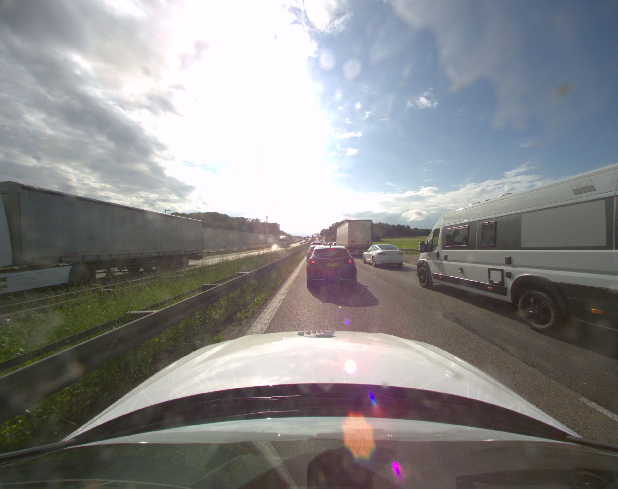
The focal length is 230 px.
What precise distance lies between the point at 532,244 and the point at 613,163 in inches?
55.6

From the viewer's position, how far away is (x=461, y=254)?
229 inches

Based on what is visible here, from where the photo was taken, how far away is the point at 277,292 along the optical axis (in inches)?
289

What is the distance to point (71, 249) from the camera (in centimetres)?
1011

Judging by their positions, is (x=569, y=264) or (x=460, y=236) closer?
(x=569, y=264)

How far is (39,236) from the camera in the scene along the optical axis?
8.90 meters

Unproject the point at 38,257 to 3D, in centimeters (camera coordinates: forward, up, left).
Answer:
(888, -56, 1055)

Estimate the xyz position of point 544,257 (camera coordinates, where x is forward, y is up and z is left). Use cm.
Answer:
(372, -23, -372)

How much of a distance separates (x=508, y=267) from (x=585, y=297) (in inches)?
51.1

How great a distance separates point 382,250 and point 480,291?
357 inches

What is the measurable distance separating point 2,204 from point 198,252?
13.3m

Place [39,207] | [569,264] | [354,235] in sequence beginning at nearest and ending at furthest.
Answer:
[569,264]
[39,207]
[354,235]

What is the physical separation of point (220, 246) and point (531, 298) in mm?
63102

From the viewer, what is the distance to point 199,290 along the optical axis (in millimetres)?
4797

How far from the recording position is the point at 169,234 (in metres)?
16.9

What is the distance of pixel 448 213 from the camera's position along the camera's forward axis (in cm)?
660

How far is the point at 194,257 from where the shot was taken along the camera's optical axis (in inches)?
805

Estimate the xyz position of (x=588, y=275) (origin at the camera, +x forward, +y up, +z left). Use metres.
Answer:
(3.13, -0.43, -3.72)

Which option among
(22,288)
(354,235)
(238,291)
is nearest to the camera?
(238,291)

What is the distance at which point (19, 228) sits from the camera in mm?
8345

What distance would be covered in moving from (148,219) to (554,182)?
720 inches

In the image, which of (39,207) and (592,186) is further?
(39,207)

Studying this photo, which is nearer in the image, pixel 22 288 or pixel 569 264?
pixel 569 264
